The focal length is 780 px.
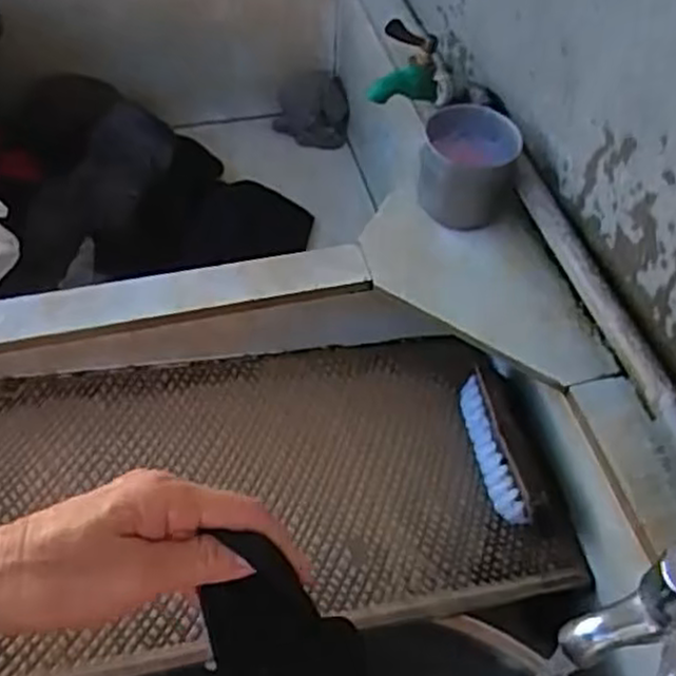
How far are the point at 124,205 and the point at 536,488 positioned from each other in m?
0.481

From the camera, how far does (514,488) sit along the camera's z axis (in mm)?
518

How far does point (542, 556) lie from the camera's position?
0.525 metres

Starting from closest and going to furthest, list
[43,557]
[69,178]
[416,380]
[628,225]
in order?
[43,557]
[628,225]
[416,380]
[69,178]

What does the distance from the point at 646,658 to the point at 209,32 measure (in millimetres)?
725

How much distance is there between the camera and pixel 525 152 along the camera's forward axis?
552 mm

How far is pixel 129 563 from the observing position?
323 mm

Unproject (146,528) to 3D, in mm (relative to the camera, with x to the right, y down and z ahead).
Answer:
(-80, 79, 333)

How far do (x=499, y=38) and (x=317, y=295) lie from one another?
0.253m

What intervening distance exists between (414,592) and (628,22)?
1.183 feet

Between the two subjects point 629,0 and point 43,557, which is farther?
point 629,0

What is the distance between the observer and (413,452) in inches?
21.98

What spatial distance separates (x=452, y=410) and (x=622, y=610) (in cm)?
24.3

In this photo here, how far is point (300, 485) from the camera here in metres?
0.524

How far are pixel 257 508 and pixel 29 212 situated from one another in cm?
50.8

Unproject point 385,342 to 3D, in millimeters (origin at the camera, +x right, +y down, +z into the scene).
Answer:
(37, 3, 612)

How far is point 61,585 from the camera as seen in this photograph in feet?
1.010

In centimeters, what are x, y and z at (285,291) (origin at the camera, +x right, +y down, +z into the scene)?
(-3.7, -3.3, 54.2)

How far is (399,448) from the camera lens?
0.558 metres

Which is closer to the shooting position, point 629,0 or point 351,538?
point 629,0

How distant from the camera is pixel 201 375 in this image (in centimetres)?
56.8

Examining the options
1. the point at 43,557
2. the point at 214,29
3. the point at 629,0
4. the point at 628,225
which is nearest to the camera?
the point at 43,557

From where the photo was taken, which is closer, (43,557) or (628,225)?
(43,557)
